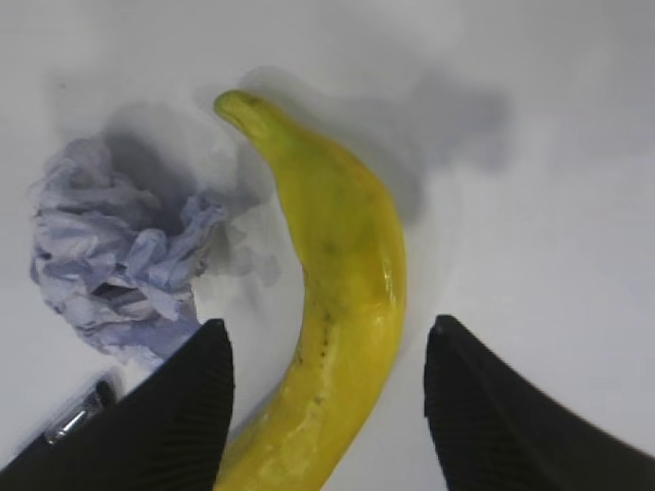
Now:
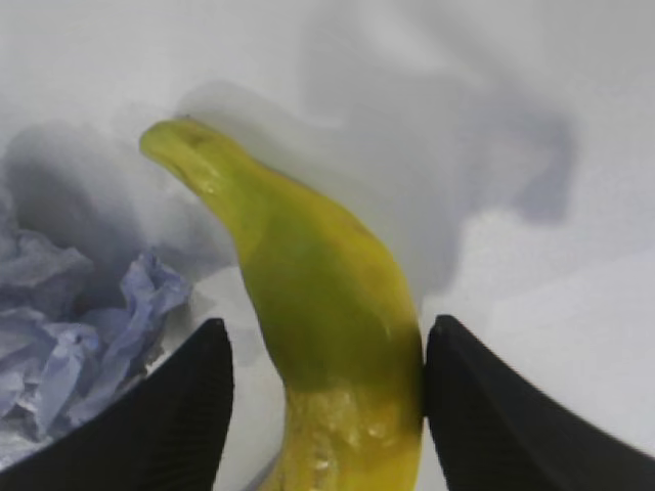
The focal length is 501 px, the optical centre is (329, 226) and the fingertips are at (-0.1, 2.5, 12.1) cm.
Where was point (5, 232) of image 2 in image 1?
[104, 171]
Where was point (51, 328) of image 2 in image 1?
[133, 233]
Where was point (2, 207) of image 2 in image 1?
[103, 154]
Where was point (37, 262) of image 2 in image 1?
[125, 190]
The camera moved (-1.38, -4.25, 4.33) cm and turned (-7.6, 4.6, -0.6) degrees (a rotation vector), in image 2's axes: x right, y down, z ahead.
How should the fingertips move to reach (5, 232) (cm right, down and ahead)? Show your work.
Match in image 1: (104, 171)
Lens distortion: small
Corrected for the turn = (104, 171) rotated by (7.6, -4.6, 0.6) degrees = (48, 96)
Parallax in y = 96 − 232 = -136 px
Pixels from centre = 96 − 226 = -130 px
Depth = (focal length × move down − pixels from centre × move ahead) / parallax = (501 × (-4.25) − (-130) × 4.33) / (-136) = (-2129.25 − (-562.9)) / (-136) = -1566.35 / (-136) = 11.5 cm
Right of the camera = (x − centre x) × depth / focal length = (5 − 329) × 11.5 / 501 = -7.4 cm
Down from the camera = (y − centre y) × depth / focal length = (232 − 226) × 11.5 / 501 = 0.1 cm
Offset = (right, down, depth) − fingertips = (-7.4, 0.1, 11.5) − (-0.1, 2.5, 12.1) = (-7.3, -2.4, -0.6) cm
Between the fingers? no
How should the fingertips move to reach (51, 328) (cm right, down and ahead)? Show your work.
Match in image 1: (133, 233)
Lens distortion: small
Corrected for the turn = (133, 233) rotated by (7.6, -4.6, 0.6) degrees = (84, 163)
Parallax in y = 163 − 328 = -165 px
Pixels from centre = 163 − 226 = -63 px
Depth = (focal length × move down − pixels from centre × move ahead) / parallax = (501 × (-4.25) − (-63) × 4.33) / (-165) = (-2129.25 − (-272.79)) / (-165) = -1856.46 / (-165) = 11.3 cm
Right of the camera = (x − centre x) × depth / focal length = (51 − 329) × 11.3 / 501 = -6.3 cm
Down from the camera = (y − centre y) × depth / focal length = (328 − 226) × 11.3 / 501 = 2.3 cm
Offset = (right, down, depth) − fingertips = (-6.3, 2.3, 11.3) − (-0.1, 2.5, 12.1) = (-6.2, -0.2, -0.8) cm
Between the fingers? no
